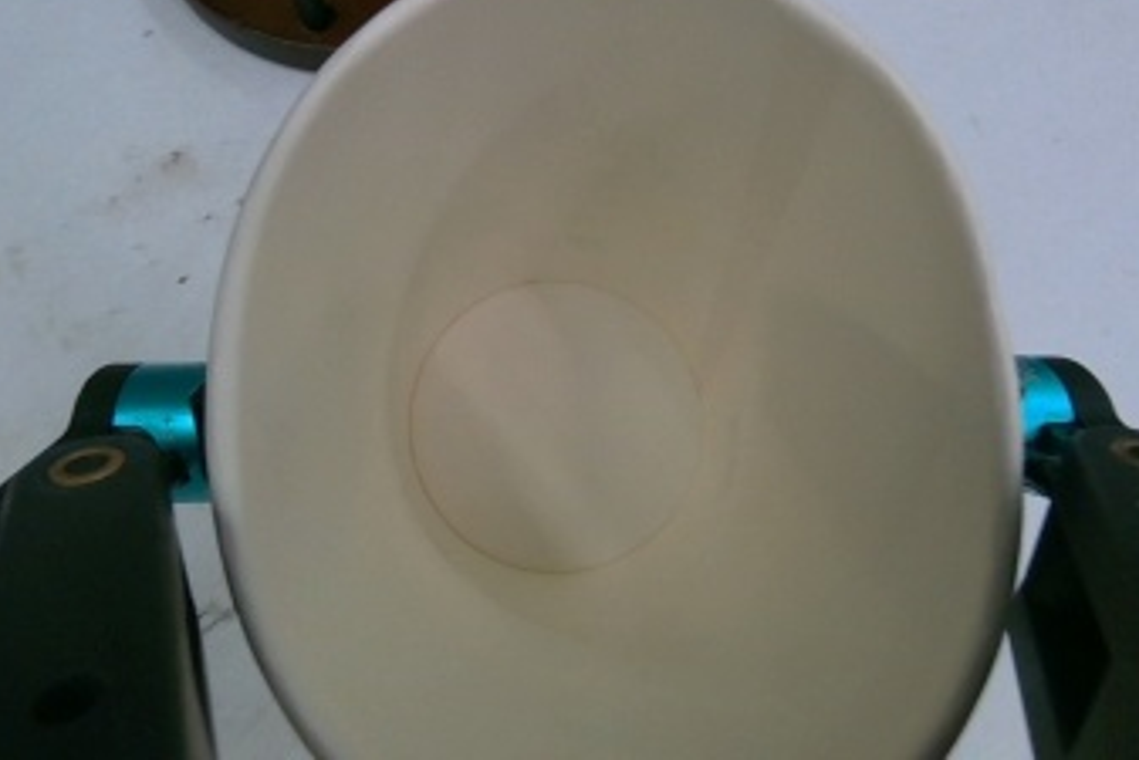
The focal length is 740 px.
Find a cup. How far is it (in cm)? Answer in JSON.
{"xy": [610, 369], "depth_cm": 11.2}
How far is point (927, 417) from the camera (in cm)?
7.4
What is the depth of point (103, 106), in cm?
18.2
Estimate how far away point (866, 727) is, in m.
0.066
